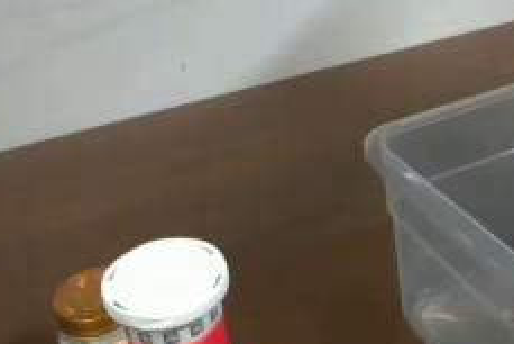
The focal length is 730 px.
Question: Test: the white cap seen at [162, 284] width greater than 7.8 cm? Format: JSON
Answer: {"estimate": false}

